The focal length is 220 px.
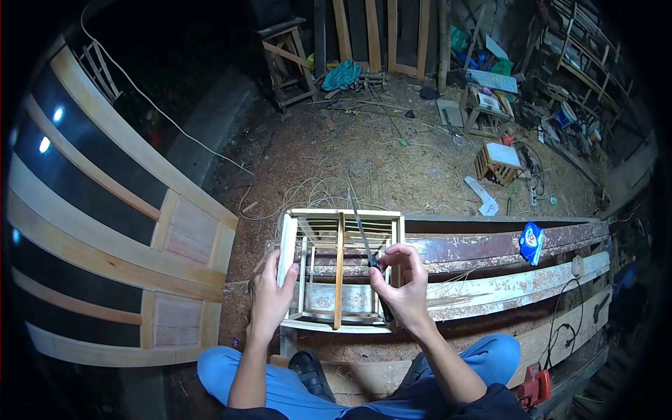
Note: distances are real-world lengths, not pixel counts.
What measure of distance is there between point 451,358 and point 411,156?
1.506m

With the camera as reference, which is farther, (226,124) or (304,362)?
(226,124)

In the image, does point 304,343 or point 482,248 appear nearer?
point 482,248

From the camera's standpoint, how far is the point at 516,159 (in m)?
1.097

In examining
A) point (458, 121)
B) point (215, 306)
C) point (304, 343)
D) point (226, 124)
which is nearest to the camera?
point (304, 343)

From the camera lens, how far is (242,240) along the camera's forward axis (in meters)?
1.446

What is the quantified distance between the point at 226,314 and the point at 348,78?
228.8 centimetres

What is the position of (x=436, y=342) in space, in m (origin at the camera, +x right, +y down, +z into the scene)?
(0.153, 0.199, 0.262)

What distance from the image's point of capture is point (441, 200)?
1.376m

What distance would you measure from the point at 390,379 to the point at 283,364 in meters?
0.375

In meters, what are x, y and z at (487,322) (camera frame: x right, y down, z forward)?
(0.838, 0.611, 0.864)

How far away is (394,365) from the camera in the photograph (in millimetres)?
567

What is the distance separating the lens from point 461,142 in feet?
5.082

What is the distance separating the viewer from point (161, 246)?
2.692ft

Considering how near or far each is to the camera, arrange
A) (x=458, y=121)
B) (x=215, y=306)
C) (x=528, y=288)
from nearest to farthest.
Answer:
(x=528, y=288)
(x=215, y=306)
(x=458, y=121)

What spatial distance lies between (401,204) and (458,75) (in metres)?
1.580

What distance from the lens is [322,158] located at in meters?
1.637

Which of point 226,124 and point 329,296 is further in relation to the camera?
point 226,124

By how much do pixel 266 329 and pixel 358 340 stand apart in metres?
0.816

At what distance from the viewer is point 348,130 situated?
67.89 inches

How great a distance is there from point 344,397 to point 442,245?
2.137 feet

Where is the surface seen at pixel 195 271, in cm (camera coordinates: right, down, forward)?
(-87.6, 36.5, 109.0)

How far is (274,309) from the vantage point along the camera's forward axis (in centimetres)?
31.0
